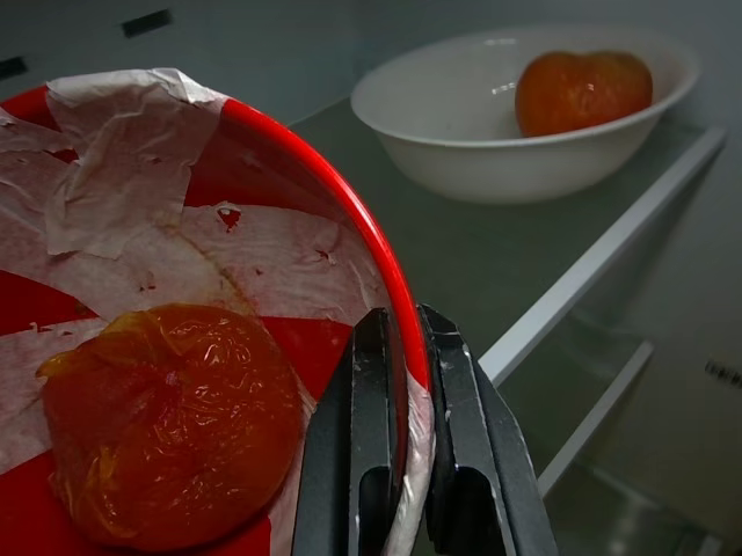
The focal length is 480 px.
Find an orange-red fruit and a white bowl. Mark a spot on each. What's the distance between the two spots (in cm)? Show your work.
Orange-red fruit: pixel (168, 423), depth ≈ 11.4 cm
White bowl: pixel (481, 168), depth ≈ 21.7 cm
Difference across the image ≈ 13.0 cm
Depth difference = 21.7 - 11.4 = 10.3 cm
Distance = sqrt(difference across the image^2 + depth difference^2) = sqrt(13.0^2 + 10.3^2) = 16.6 cm
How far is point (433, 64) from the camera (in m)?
0.318
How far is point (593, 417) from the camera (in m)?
0.335
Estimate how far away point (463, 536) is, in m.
0.069
